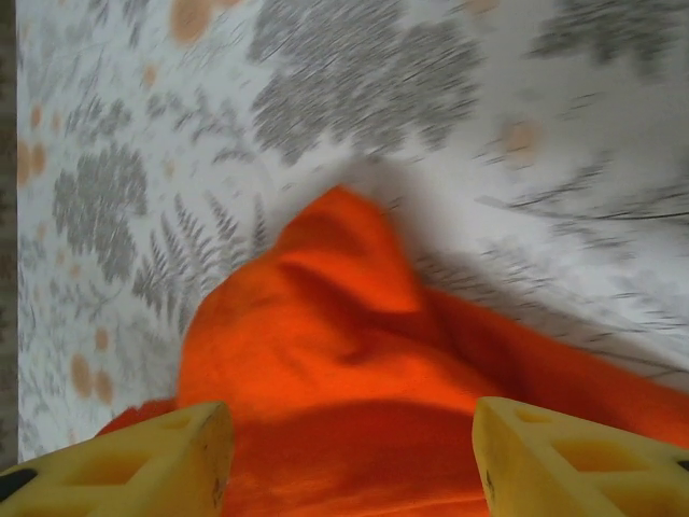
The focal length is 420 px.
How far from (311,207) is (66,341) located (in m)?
0.322

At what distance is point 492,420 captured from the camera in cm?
8.2

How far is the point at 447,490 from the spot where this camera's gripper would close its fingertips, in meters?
0.048

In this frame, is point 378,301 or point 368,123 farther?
point 368,123

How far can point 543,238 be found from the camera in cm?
14.7

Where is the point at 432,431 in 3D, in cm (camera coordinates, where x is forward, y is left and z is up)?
(13.2, -2.7, -5.5)

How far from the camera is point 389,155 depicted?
17.9cm

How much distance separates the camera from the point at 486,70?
0.154 m

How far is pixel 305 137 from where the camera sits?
0.671 ft

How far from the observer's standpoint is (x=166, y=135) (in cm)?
27.0

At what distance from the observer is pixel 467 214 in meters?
0.162

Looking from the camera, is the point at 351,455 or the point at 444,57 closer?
the point at 351,455

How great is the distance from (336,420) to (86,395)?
0.310 meters

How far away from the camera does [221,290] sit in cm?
18.4

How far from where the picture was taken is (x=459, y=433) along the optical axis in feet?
0.422

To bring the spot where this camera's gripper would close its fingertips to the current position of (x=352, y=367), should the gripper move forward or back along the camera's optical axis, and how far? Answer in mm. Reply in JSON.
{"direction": "forward", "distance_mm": 51}

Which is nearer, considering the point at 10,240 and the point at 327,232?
the point at 327,232

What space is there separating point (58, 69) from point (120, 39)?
102 millimetres

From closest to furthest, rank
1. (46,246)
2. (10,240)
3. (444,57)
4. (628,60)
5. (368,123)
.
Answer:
(628,60) < (444,57) < (368,123) < (46,246) < (10,240)

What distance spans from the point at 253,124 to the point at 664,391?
0.209 meters

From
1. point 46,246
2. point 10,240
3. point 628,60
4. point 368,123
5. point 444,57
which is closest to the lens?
point 628,60

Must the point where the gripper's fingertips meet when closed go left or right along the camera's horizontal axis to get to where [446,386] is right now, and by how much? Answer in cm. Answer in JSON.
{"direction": "right", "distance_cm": 3.0}

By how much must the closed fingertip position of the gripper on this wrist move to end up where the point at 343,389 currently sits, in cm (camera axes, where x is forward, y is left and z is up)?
(5.3, 0.2, -1.0)

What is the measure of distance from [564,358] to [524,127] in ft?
0.263

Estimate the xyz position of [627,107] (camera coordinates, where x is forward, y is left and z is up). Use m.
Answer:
(0.131, -0.088, 0.047)

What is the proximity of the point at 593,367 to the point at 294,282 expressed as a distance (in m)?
0.104

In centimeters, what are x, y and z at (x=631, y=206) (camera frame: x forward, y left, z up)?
(13.1, -9.0, 1.6)
